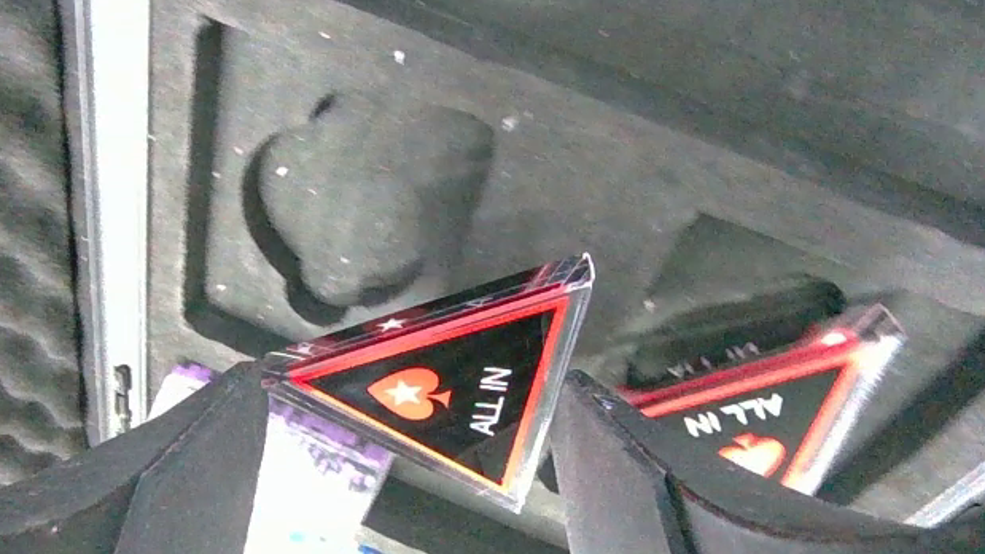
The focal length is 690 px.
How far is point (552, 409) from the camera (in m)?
0.142
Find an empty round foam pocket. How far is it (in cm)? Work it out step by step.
Position in the image: (365, 214)
Edges: (326, 95), (420, 278)
Apparent size = √((420 − 326)² + (278 − 95)²) = 206 px
Physical size ≈ 5.0 cm
Depth = focal length × physical size ÷ apparent size = 690 × 5.0 ÷ 206 = 16.7 cm
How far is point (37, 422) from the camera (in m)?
0.236
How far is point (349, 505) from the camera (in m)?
0.198
